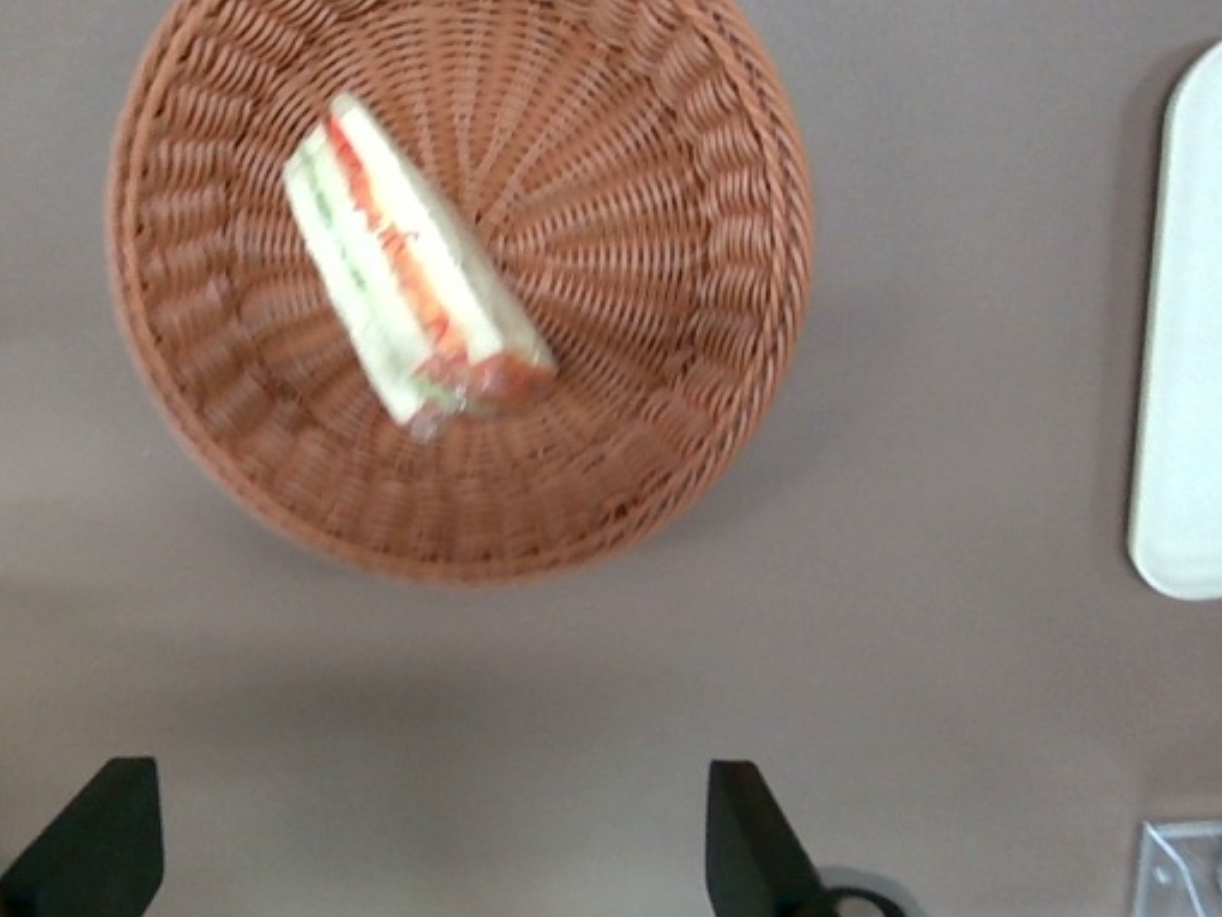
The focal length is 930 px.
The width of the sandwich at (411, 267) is 6 cm.
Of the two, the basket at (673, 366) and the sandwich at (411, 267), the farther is the basket.
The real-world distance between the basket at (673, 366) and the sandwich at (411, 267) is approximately 15 cm.
